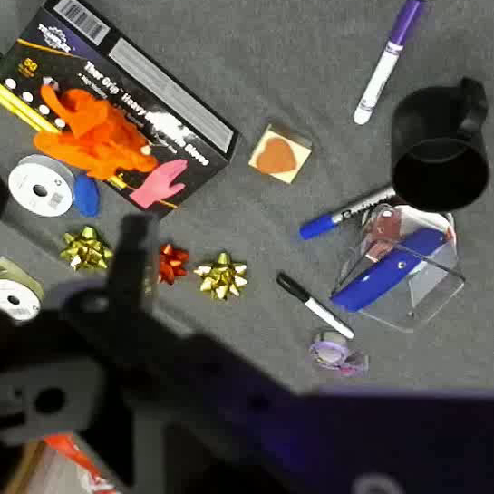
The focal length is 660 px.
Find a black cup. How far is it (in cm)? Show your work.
Position in the image: (437, 137)
Edge pixels: (440, 87), (440, 211)
Size in pixels = 211 - 87 = 124 px
True size: about 11.8 cm
Distance from the camera = focal length * true size / size in pixels = 660 * 11.8 / 124 = 62.8 cm
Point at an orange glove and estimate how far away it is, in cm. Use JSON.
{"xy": [102, 146], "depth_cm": 67.1}
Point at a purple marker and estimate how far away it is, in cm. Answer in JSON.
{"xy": [412, 5], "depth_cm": 60.5}
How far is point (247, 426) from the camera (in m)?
0.080
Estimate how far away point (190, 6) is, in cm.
66.7
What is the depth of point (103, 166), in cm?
69.7
